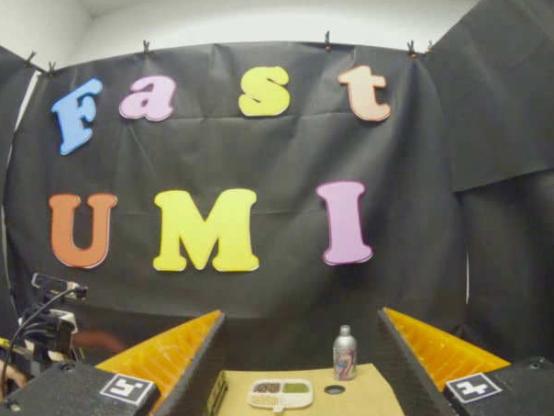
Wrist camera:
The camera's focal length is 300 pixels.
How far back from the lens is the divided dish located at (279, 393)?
around 0.606 meters

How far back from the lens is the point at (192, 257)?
around 0.907 meters

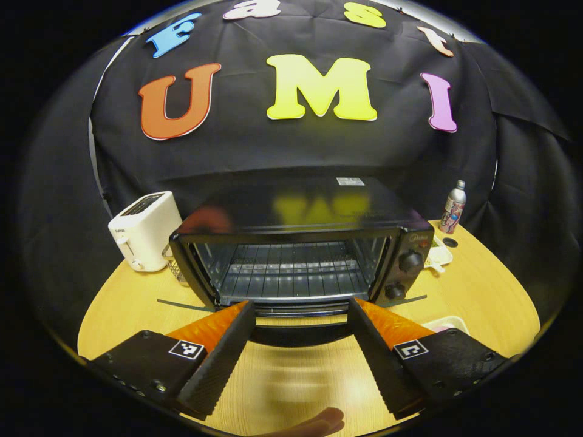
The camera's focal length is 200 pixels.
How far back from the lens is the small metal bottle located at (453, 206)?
around 0.410 meters

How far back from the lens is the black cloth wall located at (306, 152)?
around 0.545 meters

